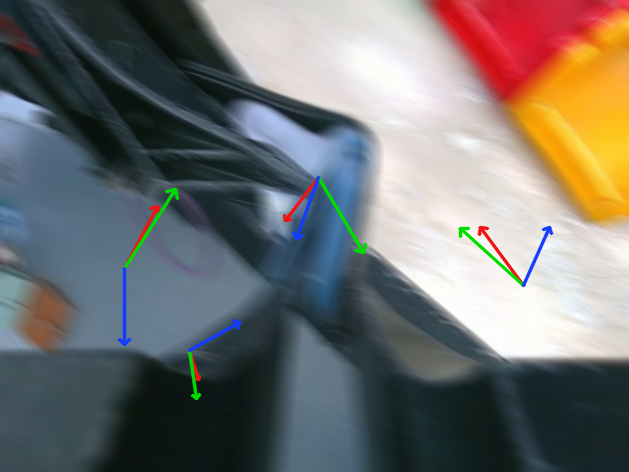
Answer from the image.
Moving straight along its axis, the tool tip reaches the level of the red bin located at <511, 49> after 10.5 inches.
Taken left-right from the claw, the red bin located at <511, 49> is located 6.6 inches right.
